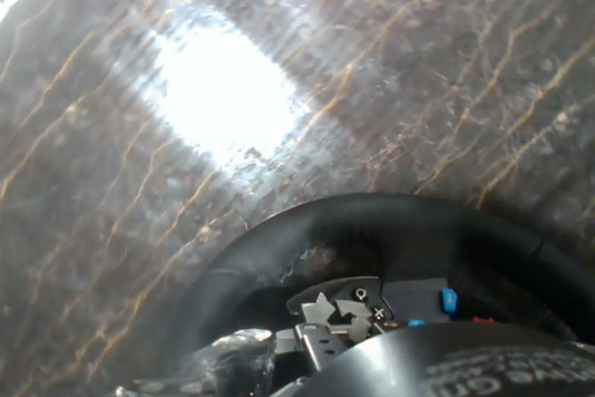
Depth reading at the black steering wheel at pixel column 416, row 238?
31.1 cm

